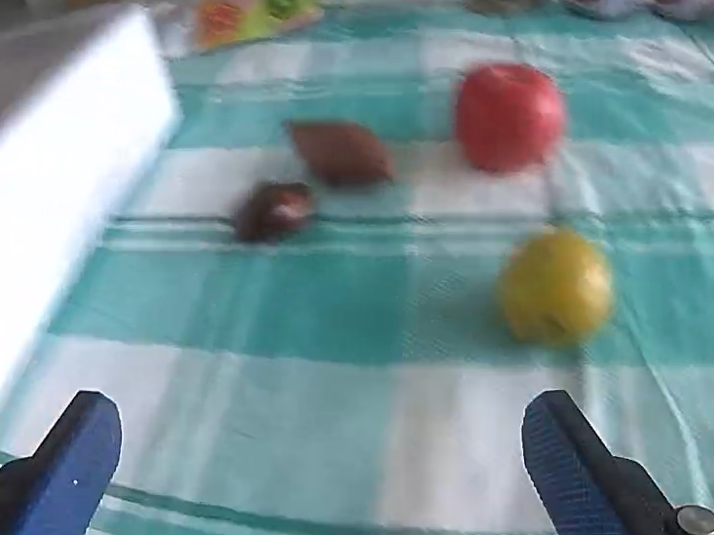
For a 2 cm opening, is the dark round fruit at (275, 210) narrow enough? Write 1 for yes and 0 for no.
0

The red apple at (508, 119) to the sweet potato at (337, 150), how far in cm? No need to be exact.
10

What would you say the width of the sweet potato is in cm? No need to be exact.
4

Checking: how far is the yellow fruit at (555, 286) from my camera right now in cm? No need to be exact.
23

Camera distance of the sweet potato in cm? No need to be exact.
34

